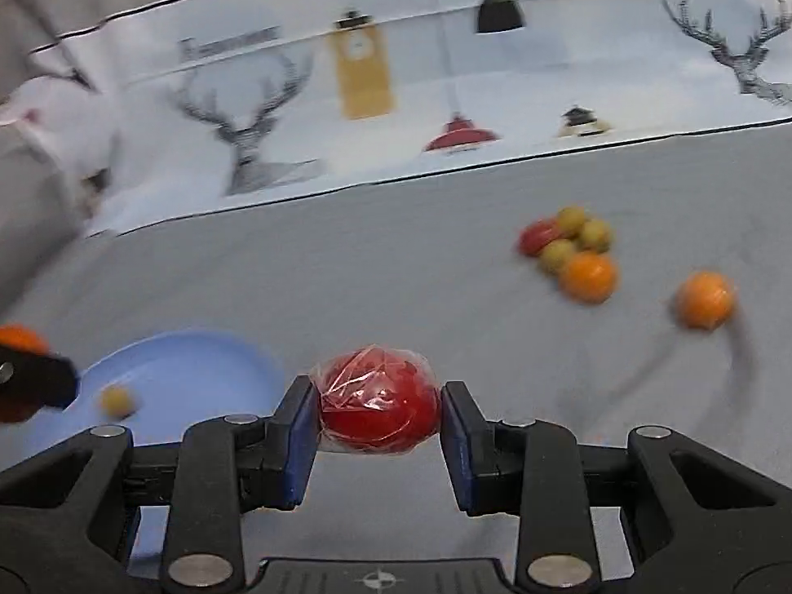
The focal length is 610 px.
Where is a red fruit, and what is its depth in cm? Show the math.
Location: (378, 410)
Edges: (378, 347), (378, 452)
Apparent size = 452 − 347 = 105 px
Physical size ≈ 2.4 cm
Distance from the camera = focal length × physical size ÷ apparent size = 610 × 2.4 ÷ 105 = 13.9 cm
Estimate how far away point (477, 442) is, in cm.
10.4
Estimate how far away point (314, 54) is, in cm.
69.4
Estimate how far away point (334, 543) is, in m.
0.310
